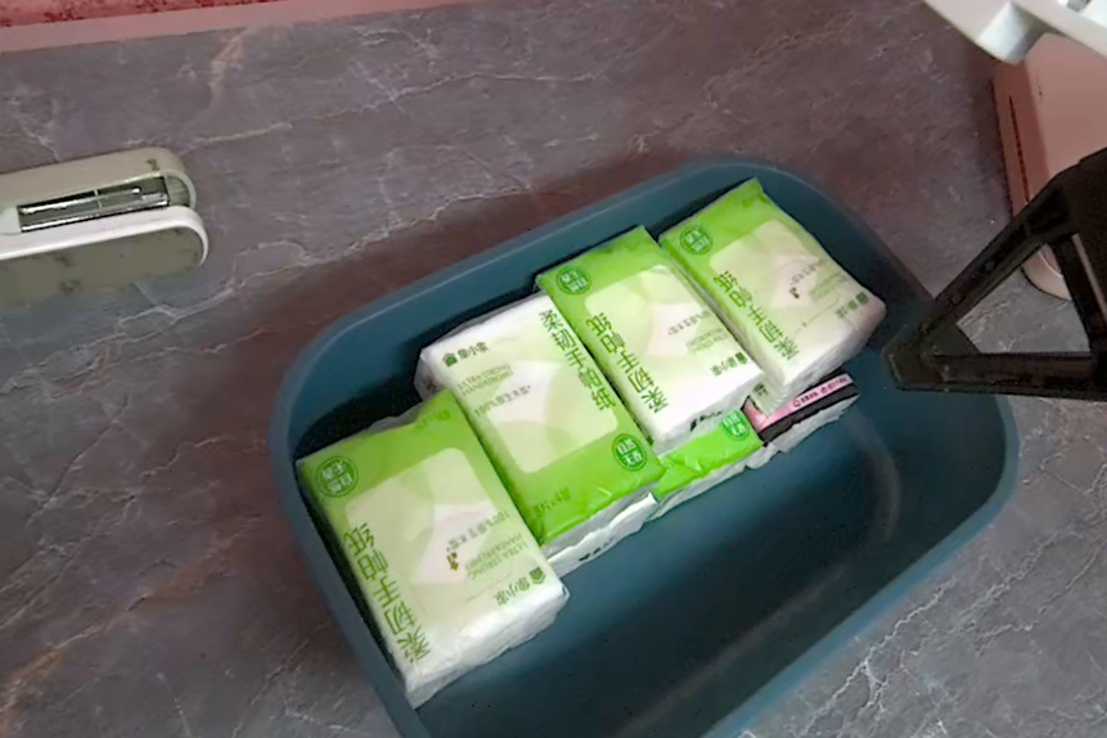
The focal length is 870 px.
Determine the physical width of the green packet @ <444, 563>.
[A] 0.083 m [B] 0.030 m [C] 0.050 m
C
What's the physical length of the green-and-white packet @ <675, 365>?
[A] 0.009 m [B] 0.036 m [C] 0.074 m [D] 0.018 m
C
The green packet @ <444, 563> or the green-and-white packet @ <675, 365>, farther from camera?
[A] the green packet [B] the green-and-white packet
B
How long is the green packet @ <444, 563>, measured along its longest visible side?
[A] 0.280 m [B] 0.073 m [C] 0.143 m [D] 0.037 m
B
